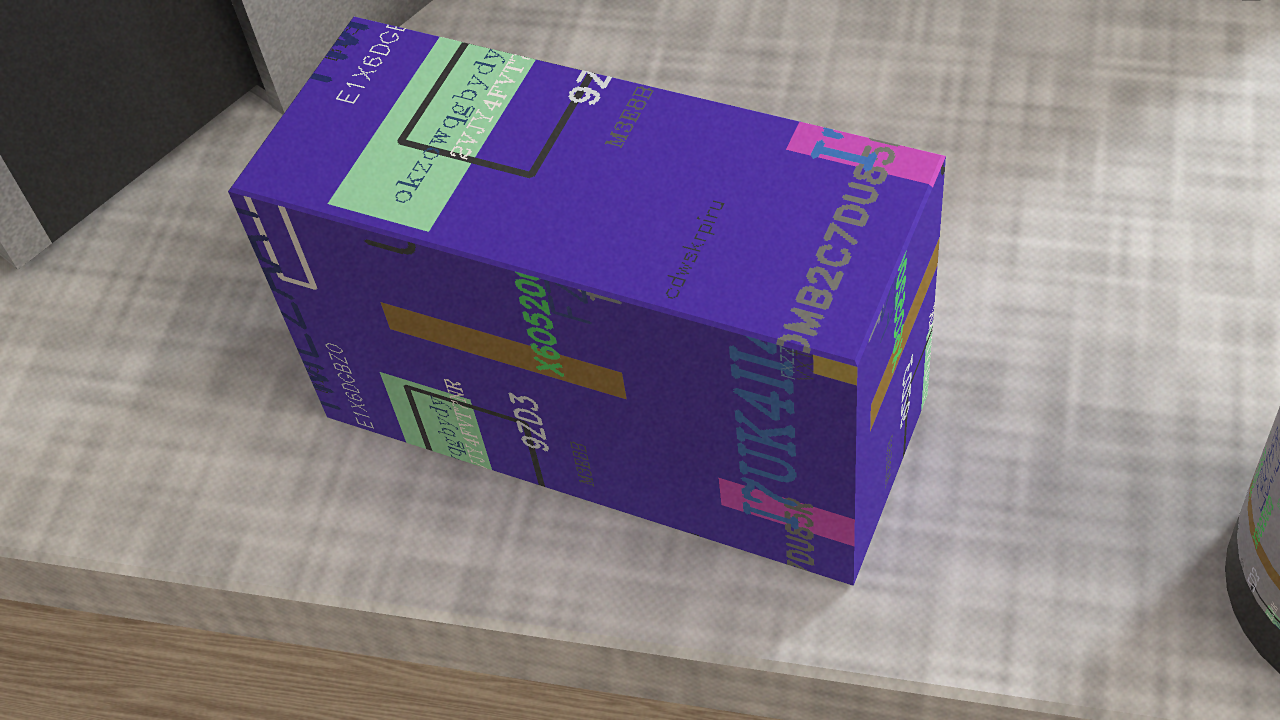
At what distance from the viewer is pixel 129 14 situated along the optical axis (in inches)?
17.91

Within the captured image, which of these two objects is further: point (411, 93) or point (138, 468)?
point (138, 468)

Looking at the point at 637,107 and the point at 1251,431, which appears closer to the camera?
the point at 637,107

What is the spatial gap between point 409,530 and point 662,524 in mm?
63

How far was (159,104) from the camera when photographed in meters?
0.480

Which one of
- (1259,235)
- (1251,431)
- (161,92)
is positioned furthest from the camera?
(161,92)

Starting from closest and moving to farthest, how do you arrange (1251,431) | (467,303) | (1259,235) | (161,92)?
(467,303) → (1251,431) → (1259,235) → (161,92)

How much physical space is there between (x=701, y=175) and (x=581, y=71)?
43 millimetres

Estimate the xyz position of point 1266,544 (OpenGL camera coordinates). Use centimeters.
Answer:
(13.2, -3.9, -35.4)

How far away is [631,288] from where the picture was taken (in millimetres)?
338

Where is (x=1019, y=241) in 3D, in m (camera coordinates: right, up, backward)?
(0.102, 0.032, -0.451)

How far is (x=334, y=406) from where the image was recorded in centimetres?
43.0

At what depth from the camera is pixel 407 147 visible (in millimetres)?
367

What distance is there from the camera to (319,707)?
4.683 feet

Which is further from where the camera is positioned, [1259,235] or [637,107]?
[1259,235]

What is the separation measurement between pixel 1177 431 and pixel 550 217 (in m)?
0.169

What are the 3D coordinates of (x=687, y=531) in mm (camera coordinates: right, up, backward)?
(12, -42, -406)

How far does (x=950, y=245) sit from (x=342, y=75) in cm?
17.0

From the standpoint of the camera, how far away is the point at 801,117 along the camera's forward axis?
48.5 centimetres

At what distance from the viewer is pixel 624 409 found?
0.372 m

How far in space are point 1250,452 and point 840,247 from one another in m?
0.134

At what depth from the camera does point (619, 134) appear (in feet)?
1.193

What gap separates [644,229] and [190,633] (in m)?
1.231
